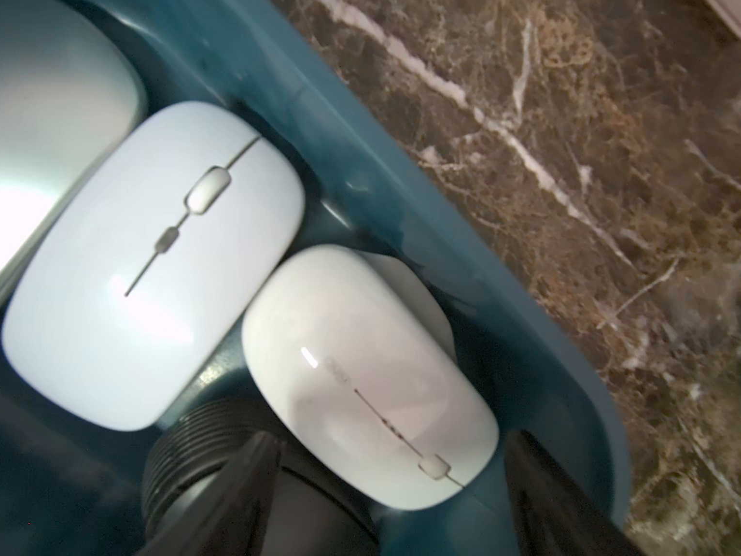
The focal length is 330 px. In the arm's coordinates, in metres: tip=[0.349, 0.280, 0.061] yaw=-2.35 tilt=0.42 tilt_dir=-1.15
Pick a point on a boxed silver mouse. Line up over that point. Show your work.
Boxed silver mouse: pixel (18, 127)
Spot straight below the gripper: (384, 431)
Error right in the picture ≈ -0.106 m
Error up in the picture ≈ 0.087 m
Picture right, in the arm's axes = (cos(yaw), sin(yaw)) = (cos(-2.35), sin(-2.35)) = (-0.703, -0.711)
Picture up, in the arm's axes = (-sin(yaw), cos(yaw)) = (0.711, -0.703)
Move = error right · picture right + error up · picture up = -0.106 · (-0.703, -0.711) + 0.087 · (0.711, -0.703) = (0.136, 0.014) m
Goal = tip + move = (0.349, 0.280) + (0.136, 0.014) = (0.485, 0.294) m
Distance to move = √(0.136² + 0.014²) = 0.137 m
Lined up before moving (within 0.02 m)? 0.137 ≥ 0.02, so no
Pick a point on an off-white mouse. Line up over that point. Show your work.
Off-white mouse: pixel (370, 377)
Spot straight below the gripper: (384, 431)
Error right in the picture ≈ -0.004 m
Error up in the picture ≈ 0.017 m
Picture right, in the arm's axes = (cos(yaw), sin(yaw)) = (cos(-2.35), sin(-2.35)) = (-0.703, -0.711)
Picture up, in the arm's axes = (-sin(yaw), cos(yaw)) = (0.711, -0.703)
Move = error right · picture right + error up · picture up = -0.004 · (-0.703, -0.711) + 0.017 · (0.711, -0.703) = (0.015, -0.009) m
Goal = tip + move = (0.349, 0.280) + (0.015, -0.009) = (0.364, 0.271) m
Distance to move = √(0.015² + (-0.009)²) = 0.017 m
Lined up before moving (within 0.02 m)? 0.017 < 0.02, so yes
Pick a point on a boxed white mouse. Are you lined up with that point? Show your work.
Boxed white mouse: pixel (153, 268)
Spot straight below the gripper: (384, 431)
Error right in the picture ≈ -0.070 m
Error up in the picture ≈ 0.049 m
Picture right, in the arm's axes = (cos(yaw), sin(yaw)) = (cos(-2.35), sin(-2.35)) = (-0.703, -0.711)
Picture up, in the arm's axes = (-sin(yaw), cos(yaw)) = (0.711, -0.703)
Move = error right · picture right + error up · picture up = -0.070 · (-0.703, -0.711) + 0.049 · (0.711, -0.703) = (0.084, 0.015) m
Goal = tip + move = (0.349, 0.280) + (0.084, 0.015) = (0.433, 0.295) m
Distance to move = √(0.084² + 0.015²) = 0.085 m
Lined up (within 0.02 m)? 0.085 ≥ 0.02, so no
